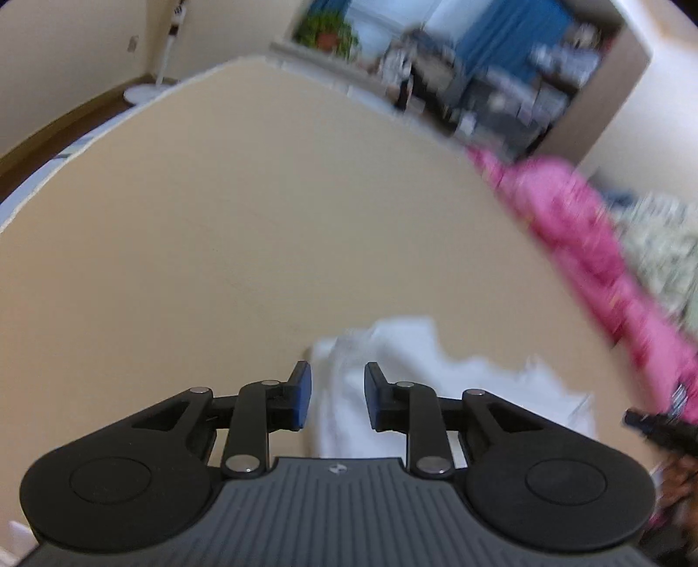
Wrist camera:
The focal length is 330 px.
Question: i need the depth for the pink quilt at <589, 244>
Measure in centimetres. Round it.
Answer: about 99 centimetres

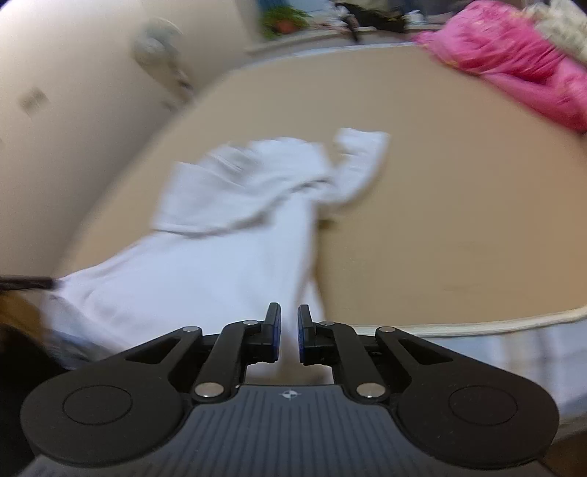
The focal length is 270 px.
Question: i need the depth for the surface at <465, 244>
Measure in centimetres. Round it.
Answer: about 34 centimetres

